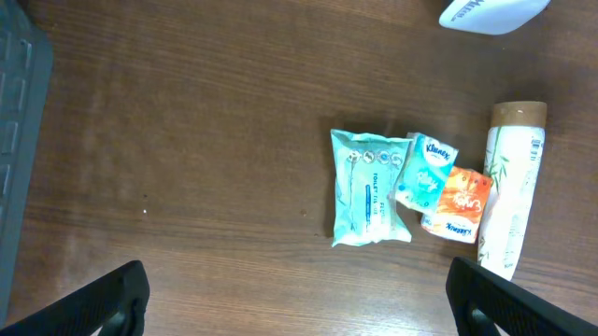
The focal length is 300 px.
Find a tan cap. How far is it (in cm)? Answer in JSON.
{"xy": [514, 113], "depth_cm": 31.6}
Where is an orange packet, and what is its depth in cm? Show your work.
Pixel: (453, 223)
Endpoints: (446, 238), (466, 170)
Size in pixels = √((466 − 446)² + (238 − 170)²) = 71 px
True size ≈ 7.5 cm
Distance = focal length × true size / size in pixels = 300 × 7.5 / 71 = 31.7 cm
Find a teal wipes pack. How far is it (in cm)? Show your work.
Pixel: (368, 153)
Endpoints: (370, 133), (370, 242)
Size in pixels = 242 − 133 = 109 px
True size ≈ 11.1 cm
Distance = focal length × true size / size in pixels = 300 × 11.1 / 109 = 30.6 cm
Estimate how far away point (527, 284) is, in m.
0.366
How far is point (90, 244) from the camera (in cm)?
30.6
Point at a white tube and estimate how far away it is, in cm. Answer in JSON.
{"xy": [516, 134], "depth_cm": 30.7}
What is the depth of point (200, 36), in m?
0.311
